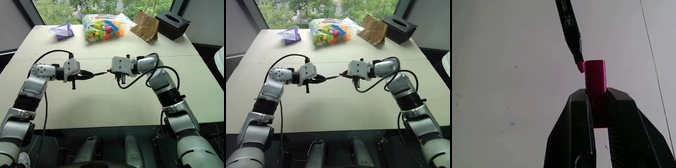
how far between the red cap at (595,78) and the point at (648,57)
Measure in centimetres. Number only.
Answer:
23.9
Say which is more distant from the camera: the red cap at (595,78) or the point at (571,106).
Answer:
red cap at (595,78)
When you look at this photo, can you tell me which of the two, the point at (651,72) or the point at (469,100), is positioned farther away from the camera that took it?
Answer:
point at (651,72)
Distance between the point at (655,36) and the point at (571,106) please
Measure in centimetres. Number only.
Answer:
31.1
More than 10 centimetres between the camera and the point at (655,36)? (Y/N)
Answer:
Y
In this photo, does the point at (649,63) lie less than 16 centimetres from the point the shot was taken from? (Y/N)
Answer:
N
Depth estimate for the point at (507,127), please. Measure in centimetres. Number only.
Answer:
17.2
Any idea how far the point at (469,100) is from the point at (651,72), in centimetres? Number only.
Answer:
24.8
